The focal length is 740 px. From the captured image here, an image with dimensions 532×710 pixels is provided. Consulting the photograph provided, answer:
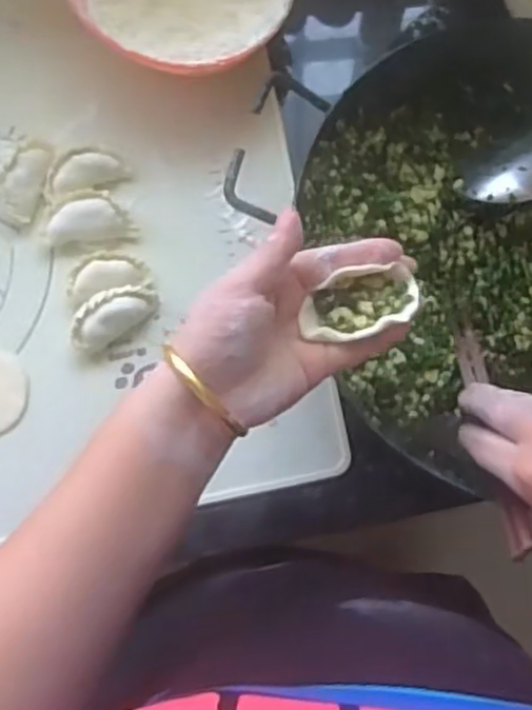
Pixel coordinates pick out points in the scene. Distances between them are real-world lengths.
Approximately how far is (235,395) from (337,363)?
6.2 centimetres

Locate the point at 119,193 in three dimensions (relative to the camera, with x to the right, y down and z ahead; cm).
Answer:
(-10.9, -12.7, 58.3)

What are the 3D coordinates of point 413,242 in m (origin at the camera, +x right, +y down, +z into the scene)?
(0.110, -0.084, 0.532)

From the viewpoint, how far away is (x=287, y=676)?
485 millimetres

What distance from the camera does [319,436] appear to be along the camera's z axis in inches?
21.22

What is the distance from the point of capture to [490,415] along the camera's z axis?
396 mm

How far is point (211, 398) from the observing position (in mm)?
352

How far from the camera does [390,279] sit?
1.305ft

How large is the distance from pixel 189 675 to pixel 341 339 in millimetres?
242

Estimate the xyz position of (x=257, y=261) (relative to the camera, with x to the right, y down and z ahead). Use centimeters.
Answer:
(-0.3, -4.6, 35.8)

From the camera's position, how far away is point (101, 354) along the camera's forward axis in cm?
55.8

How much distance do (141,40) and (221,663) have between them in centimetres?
45.5

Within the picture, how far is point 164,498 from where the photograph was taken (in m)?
0.360

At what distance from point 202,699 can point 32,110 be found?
483 mm

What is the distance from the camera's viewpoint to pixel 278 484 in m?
0.530

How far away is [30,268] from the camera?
0.570 metres

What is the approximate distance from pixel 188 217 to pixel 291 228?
0.756 feet

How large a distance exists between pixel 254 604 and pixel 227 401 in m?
0.197
